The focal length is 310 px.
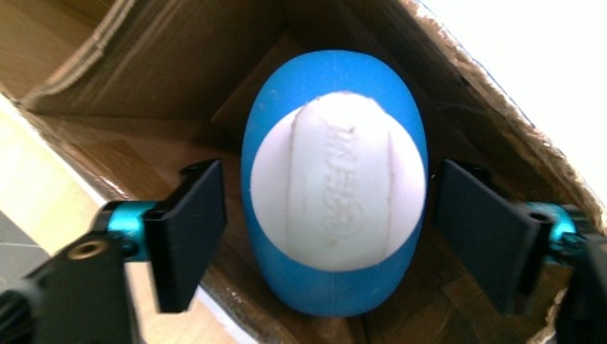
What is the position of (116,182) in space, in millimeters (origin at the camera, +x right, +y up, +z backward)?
(-55, -3, -92)

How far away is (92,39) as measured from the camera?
0.267 ft

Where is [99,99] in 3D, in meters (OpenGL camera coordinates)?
(-0.068, 0.024, -0.102)

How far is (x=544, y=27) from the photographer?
231mm

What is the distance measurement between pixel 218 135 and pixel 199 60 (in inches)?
3.16

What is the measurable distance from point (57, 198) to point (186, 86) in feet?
0.750

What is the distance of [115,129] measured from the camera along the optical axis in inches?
4.44

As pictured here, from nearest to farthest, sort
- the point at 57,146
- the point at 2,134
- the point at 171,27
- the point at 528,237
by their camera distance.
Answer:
the point at 528,237, the point at 57,146, the point at 171,27, the point at 2,134

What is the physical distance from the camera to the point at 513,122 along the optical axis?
7.9 cm

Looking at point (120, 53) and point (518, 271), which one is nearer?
point (518, 271)

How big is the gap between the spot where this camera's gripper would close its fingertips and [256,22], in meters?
0.110

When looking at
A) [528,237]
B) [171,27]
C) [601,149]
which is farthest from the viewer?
[601,149]

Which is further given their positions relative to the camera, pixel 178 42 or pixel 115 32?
pixel 178 42

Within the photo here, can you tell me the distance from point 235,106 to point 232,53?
2.64 inches

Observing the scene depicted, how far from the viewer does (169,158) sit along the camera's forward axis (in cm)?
13.2

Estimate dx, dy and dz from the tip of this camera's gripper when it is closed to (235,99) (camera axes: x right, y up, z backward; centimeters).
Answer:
(-6.2, 6.3, -12.5)

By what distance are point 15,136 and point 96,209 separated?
9.7cm

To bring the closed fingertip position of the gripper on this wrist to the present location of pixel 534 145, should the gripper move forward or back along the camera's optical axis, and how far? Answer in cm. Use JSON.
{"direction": "back", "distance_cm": 3.4}

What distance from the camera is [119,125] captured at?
0.385 ft

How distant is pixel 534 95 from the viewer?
23.6 centimetres

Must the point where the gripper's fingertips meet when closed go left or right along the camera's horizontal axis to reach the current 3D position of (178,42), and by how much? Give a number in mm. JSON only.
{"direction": "left", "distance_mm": 57}

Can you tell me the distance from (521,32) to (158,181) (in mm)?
271

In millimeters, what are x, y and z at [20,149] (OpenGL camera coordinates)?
(-260, 20, -283)

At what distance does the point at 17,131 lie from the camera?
0.279 meters

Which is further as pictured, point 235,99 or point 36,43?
point 235,99

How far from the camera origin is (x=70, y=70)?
0.083 metres
